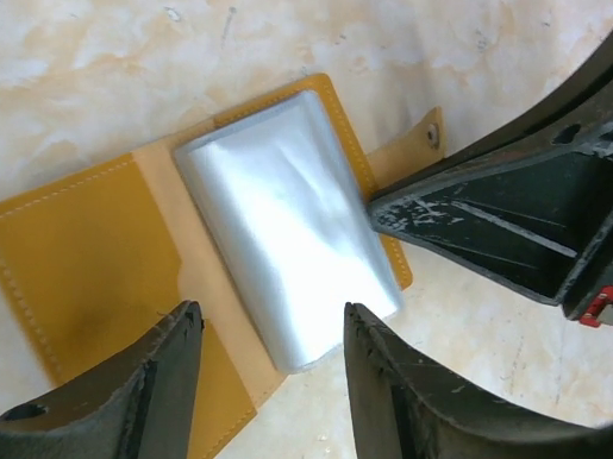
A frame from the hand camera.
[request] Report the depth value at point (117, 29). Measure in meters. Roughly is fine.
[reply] Roughly 0.18 m.
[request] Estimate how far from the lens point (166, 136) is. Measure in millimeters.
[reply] Roughly 188 mm.
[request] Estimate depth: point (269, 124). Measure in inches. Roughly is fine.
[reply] Roughly 8 in.
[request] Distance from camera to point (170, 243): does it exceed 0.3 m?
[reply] No.
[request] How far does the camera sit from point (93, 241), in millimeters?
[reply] Roughly 172 mm.
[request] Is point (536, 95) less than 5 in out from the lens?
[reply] No.
